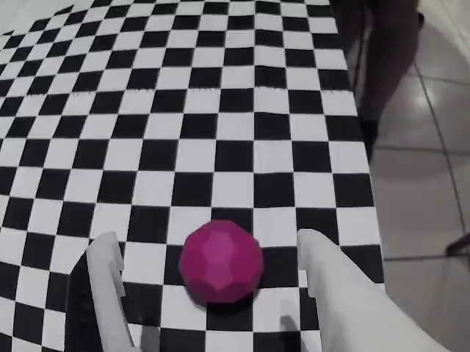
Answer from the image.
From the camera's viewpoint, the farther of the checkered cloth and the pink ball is the checkered cloth.
